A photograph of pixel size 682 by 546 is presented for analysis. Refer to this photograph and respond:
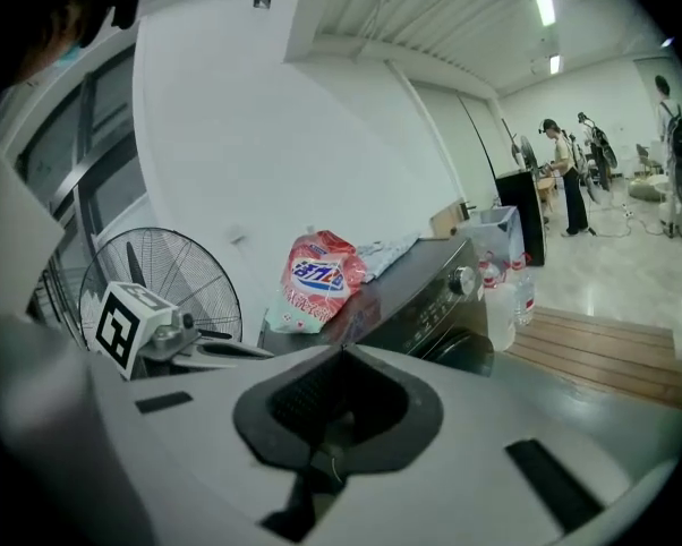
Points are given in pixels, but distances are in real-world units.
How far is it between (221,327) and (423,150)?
203.3cm

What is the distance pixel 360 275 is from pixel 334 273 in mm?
93

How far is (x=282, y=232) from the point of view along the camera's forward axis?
957 mm

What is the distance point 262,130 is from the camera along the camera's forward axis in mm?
828

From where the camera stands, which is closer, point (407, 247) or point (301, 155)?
point (407, 247)

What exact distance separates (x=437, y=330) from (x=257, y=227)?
968 millimetres

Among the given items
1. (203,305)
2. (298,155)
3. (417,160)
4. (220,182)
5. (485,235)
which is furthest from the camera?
(417,160)

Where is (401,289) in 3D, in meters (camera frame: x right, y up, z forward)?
(0.126, -0.035, 0.343)

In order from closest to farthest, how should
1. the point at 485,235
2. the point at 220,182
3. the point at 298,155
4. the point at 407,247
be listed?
the point at 407,247 < the point at 220,182 < the point at 298,155 < the point at 485,235

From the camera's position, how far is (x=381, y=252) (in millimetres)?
558

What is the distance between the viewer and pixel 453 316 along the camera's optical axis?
348 mm

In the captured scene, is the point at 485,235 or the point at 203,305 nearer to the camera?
the point at 203,305

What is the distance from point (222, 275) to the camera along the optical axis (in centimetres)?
65.6

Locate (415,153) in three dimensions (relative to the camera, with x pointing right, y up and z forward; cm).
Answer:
(66.9, 107.9, 127.1)

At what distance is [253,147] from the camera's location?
32.59 inches

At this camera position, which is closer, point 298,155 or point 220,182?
point 220,182

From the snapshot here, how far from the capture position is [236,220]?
853mm

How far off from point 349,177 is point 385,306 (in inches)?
40.98

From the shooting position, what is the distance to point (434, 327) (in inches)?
12.77

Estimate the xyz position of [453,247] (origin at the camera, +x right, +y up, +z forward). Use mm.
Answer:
(278, 61, 372)

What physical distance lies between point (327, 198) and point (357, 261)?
722mm

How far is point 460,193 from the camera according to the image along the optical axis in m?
1.500

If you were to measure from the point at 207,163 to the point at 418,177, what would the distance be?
1579 mm
